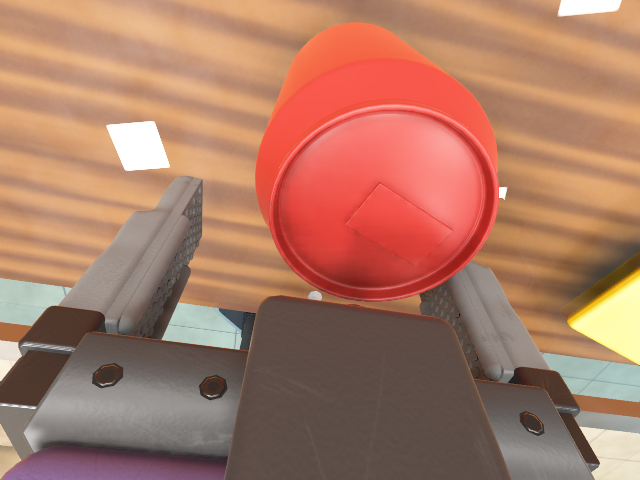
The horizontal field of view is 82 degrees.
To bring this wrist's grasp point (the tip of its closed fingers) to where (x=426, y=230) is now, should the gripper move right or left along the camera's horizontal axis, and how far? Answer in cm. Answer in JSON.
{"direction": "right", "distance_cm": 2.9}

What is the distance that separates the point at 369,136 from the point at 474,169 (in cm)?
2.6

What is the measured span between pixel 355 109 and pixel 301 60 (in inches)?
2.59

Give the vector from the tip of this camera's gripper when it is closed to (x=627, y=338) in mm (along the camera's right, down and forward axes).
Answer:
(233, 80, 118)

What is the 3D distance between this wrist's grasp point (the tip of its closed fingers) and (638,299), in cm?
24.5

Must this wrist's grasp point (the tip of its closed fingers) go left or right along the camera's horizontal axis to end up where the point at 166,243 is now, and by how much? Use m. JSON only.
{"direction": "left", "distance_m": 0.044}

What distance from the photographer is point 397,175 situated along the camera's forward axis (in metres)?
0.09

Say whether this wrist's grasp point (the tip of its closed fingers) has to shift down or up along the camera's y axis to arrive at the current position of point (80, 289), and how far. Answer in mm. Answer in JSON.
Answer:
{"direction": "down", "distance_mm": 18}

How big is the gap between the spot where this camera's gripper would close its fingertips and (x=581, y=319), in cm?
22.9

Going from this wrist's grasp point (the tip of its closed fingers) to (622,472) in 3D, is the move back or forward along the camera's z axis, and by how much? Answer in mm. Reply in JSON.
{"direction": "forward", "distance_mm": 2018}

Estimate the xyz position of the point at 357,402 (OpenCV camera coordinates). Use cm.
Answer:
(0.4, 1.9, 4.4)

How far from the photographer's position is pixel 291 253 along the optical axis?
0.10m

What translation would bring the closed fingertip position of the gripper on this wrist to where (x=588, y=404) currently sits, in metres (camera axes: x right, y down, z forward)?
(0.241, 0.152, 0.170)

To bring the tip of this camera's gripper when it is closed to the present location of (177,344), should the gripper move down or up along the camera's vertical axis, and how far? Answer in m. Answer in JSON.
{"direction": "down", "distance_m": 0.026}

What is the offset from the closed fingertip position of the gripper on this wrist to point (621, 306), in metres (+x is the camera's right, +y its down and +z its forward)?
(0.212, 0.052, 0.099)

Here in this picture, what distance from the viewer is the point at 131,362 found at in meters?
0.07

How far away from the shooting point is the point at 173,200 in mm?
128

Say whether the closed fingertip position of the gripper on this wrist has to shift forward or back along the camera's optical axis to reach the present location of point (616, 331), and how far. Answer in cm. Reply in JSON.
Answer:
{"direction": "forward", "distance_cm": 11.4}

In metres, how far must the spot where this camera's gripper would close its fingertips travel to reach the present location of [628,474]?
3.08

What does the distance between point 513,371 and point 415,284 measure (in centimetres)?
3.3
